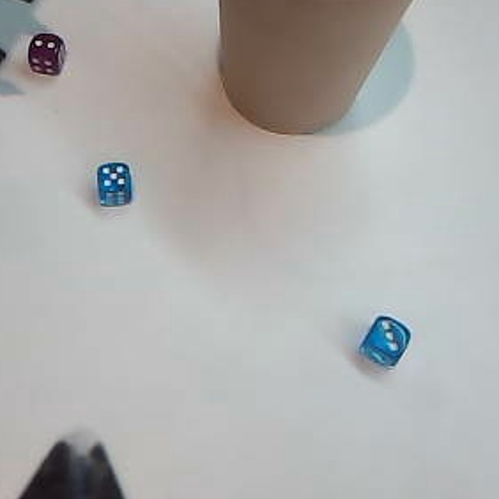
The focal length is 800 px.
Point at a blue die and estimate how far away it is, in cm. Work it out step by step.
Pixel: (384, 342)
Opposite edges: (374, 362), (397, 323)
Span in pixels = sqrt((397 - 374)^2 + (362 - 323)^2) = 45 px
Physical span ≈ 1.4 cm
Distance from the camera = focal length * physical span / span in pixels = 800 * 1.4 / 45 = 24.9 cm
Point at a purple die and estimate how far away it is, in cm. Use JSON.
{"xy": [46, 46], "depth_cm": 30.9}
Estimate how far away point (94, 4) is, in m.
0.336
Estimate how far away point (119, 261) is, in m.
0.277
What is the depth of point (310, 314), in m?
0.267
